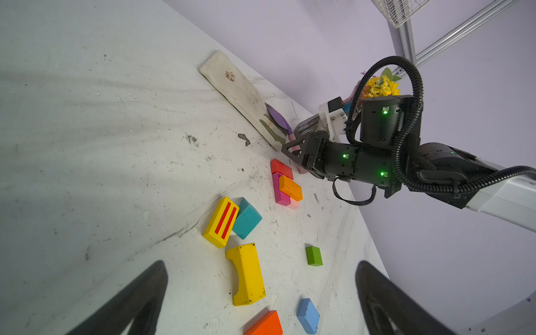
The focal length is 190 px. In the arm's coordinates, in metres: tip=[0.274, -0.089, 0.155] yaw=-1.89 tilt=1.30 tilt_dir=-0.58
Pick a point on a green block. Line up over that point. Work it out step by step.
Green block: at (311, 250)
Spot straight below the gripper: (152, 306)
Offset right in the image ≈ 0.258 m
Offset up in the image ≈ 0.102 m
Image right, in the arm's axes = (cos(yaw), sin(yaw)) = (cos(-1.89), sin(-1.89)) = (-0.314, -0.949)
Image up, in the arm's axes = (-sin(yaw), cos(yaw)) = (0.949, -0.314)
Move = offset right × image right + offset up × image up = 0.258 × (-0.314, -0.949) + 0.102 × (0.949, -0.314) = (0.016, -0.277) m
Goal = tip + move = (0.274, -0.089) + (0.016, -0.277) = (0.290, -0.366) m
Length of the move = √(0.016² + (-0.277)²) = 0.277 m
Lined up already (within 0.02 m)? 0.277 ≥ 0.02, so no
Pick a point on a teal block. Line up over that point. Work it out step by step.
Teal block: at (248, 219)
Spot straight below the gripper: (152, 306)
Offset right in the image ≈ 0.088 m
Offset up in the image ≈ 0.102 m
Image right, in the arm's axes = (cos(yaw), sin(yaw)) = (cos(-1.89), sin(-1.89)) = (-0.314, -0.949)
Image up, in the arm's axes = (-sin(yaw), cos(yaw)) = (0.949, -0.314)
Move = offset right × image right + offset up × image up = 0.088 × (-0.314, -0.949) + 0.102 × (0.949, -0.314) = (0.069, -0.116) m
Goal = tip + move = (0.274, -0.089) + (0.069, -0.116) = (0.343, -0.205) m
Length of the move = √(0.069² + (-0.116)²) = 0.135 m
Lined up already (within 0.02 m)? 0.135 ≥ 0.02, so no
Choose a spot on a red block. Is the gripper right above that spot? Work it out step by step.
Red block: at (280, 168)
Spot straight below the gripper: (152, 306)
Offset right in the image ≈ 0.170 m
Offset up in the image ≈ 0.241 m
Image right, in the arm's axes = (cos(yaw), sin(yaw)) = (cos(-1.89), sin(-1.89)) = (-0.314, -0.949)
Image up, in the arm's axes = (-sin(yaw), cos(yaw)) = (0.949, -0.314)
Move = offset right × image right + offset up × image up = 0.170 × (-0.314, -0.949) + 0.241 × (0.949, -0.314) = (0.175, -0.237) m
Goal = tip + move = (0.274, -0.089) + (0.175, -0.237) = (0.449, -0.326) m
Length of the move = √(0.175² + (-0.237)²) = 0.295 m
Lined up (within 0.02 m)? 0.295 ≥ 0.02, so no
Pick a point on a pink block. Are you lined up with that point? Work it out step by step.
Pink block: at (281, 198)
Spot straight below the gripper: (152, 306)
Offset right in the image ≈ 0.174 m
Offset up in the image ≈ 0.174 m
Image right, in the arm's axes = (cos(yaw), sin(yaw)) = (cos(-1.89), sin(-1.89)) = (-0.314, -0.949)
Image up, in the arm's axes = (-sin(yaw), cos(yaw)) = (0.949, -0.314)
Move = offset right × image right + offset up × image up = 0.174 × (-0.314, -0.949) + 0.174 × (0.949, -0.314) = (0.110, -0.220) m
Goal = tip + move = (0.274, -0.089) + (0.110, -0.220) = (0.384, -0.309) m
Length of the move = √(0.110² + (-0.220)²) = 0.246 m
Lined up (within 0.02 m)? 0.246 ≥ 0.02, so no
